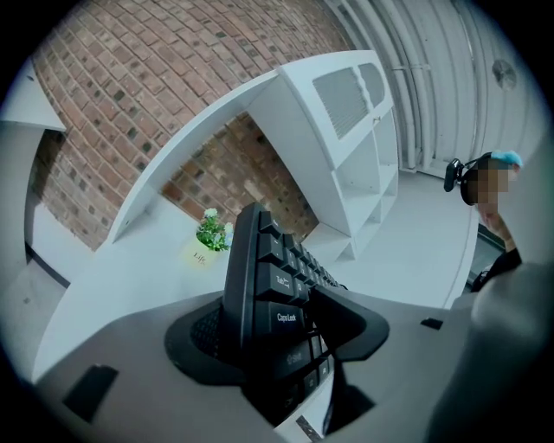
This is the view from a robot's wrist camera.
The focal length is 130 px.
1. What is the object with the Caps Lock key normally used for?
It is normally used for typing text and commands into a computer.
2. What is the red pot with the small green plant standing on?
The pot is pale yellow or cream rather than red, and it stands on a white surface.
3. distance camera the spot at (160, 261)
Approximately 257mm
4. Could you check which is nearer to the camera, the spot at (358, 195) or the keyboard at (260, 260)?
The keyboard at (260, 260)
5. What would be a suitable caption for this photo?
A gripper holds a black keyboard above a white surface near a brick wall.
